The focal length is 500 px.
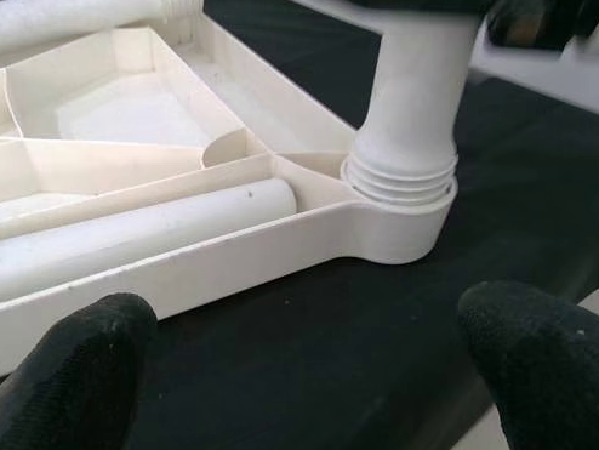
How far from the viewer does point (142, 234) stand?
0.193 metres

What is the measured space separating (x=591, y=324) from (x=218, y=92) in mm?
332

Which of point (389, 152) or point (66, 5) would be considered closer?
point (389, 152)

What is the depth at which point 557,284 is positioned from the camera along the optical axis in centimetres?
25.9

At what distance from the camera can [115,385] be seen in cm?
7.5

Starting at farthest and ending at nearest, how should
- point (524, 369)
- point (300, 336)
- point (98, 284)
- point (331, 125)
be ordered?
point (331, 125) > point (300, 336) > point (98, 284) > point (524, 369)

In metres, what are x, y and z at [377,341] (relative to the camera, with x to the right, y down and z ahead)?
(0.035, 0.052, 0.214)

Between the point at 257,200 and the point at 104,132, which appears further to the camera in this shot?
the point at 104,132

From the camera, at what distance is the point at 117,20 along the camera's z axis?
365 mm

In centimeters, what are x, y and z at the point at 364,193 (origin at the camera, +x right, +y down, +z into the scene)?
(2.8, -1.3, 21.2)

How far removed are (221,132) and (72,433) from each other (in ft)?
0.794

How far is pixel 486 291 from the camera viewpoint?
0.100 metres

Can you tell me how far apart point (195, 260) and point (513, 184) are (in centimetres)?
21.7

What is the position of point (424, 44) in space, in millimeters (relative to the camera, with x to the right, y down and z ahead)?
(44, -63, 174)

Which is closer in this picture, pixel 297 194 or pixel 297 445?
pixel 297 445

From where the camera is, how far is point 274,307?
8.74 inches

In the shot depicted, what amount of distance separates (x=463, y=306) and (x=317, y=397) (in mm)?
107

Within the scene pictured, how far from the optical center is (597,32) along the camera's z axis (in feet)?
0.532

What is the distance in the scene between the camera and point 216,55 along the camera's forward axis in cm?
39.6

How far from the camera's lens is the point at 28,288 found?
0.173 m

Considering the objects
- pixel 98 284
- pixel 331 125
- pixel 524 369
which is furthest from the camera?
pixel 331 125

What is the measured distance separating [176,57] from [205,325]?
208 millimetres

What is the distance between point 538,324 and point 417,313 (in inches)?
5.90
